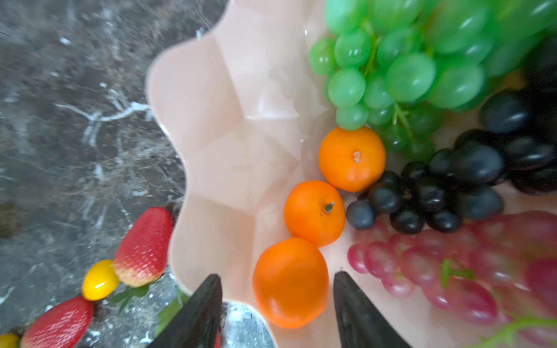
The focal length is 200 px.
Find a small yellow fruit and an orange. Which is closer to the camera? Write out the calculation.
Small yellow fruit: pixel (101, 280), depth ≈ 16.9 cm
Orange: pixel (291, 273), depth ≈ 10.1 cm
Compare the depths: 10.1 < 16.9
Closer: orange
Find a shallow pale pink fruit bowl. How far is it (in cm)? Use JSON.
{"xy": [244, 114], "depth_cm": 13.6}
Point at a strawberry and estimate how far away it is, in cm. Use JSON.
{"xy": [142, 254], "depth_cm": 15.2}
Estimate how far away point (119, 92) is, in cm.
18.1
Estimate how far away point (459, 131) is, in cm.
11.9
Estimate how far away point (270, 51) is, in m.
0.127
